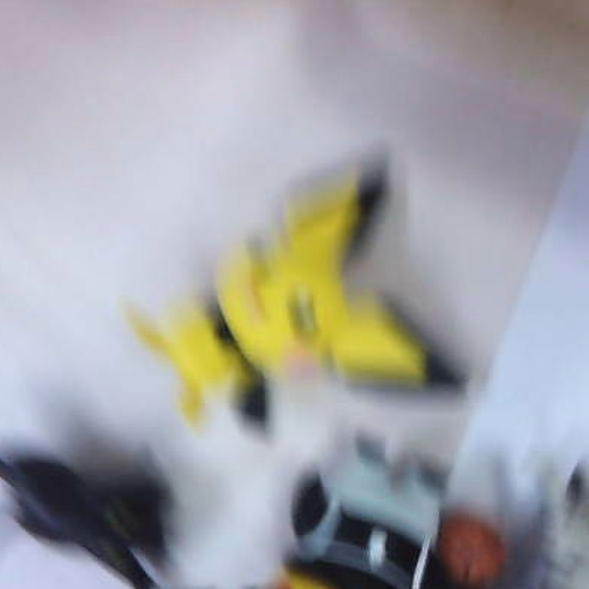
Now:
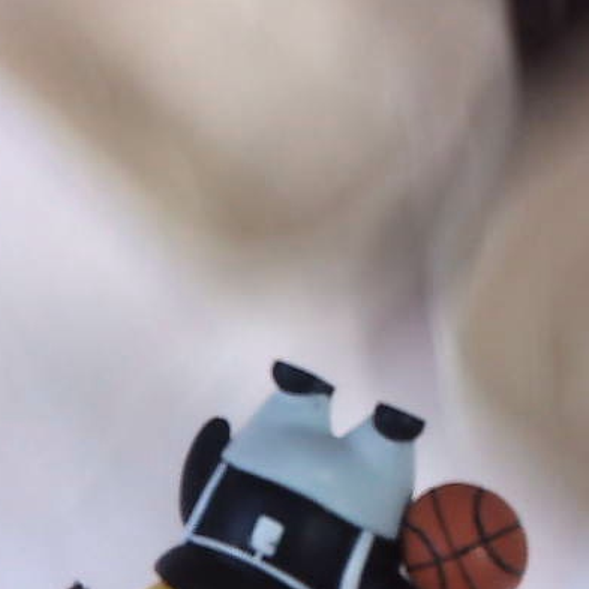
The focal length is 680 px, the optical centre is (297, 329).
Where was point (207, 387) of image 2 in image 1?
[112, 69]
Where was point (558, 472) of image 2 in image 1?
[518, 69]
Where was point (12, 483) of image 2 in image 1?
out of view
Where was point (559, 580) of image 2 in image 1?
[527, 188]
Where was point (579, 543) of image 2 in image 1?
[547, 142]
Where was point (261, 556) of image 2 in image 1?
moved
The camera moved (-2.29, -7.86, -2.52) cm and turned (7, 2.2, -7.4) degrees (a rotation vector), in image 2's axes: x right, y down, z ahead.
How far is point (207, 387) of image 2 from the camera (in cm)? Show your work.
In image 1: (112, 69)
Lens distortion: small
With the camera's turn undone = (112, 69) rotated by (-7, -2.2, 7.4) degrees = (121, 136)
Parallax in y = 136 − 387 = -251 px
Pixels from centre = 136 − 329 = -193 px
Depth = (focal length × move down − pixels from centre × move ahead) ÷ parallax = (680 × (-7.86) − (-193) × (-2.52)) ÷ (-251) = (-5344.8 − 486.36) ÷ (-251) = -5831.16 ÷ (-251) = 23.2 cm
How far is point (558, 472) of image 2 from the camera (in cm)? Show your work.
In image 1: (518, 69)
Lens distortion: small
With the camera's turn undone = (518, 69) rotated by (-7, -2.2, 7.4) degrees = (507, 190)
Parallax in y = 190 − 472 = -282 px
Pixels from centre = 190 − 329 = -139 px
Depth = (focal length × move down − pixels from centre × move ahead) ÷ parallax = (680 × (-7.86) − (-139) × (-2.52)) ÷ (-282) = (-5344.8 − 350.28) ÷ (-282) = -5695.08 ÷ (-282) = 20.2 cm
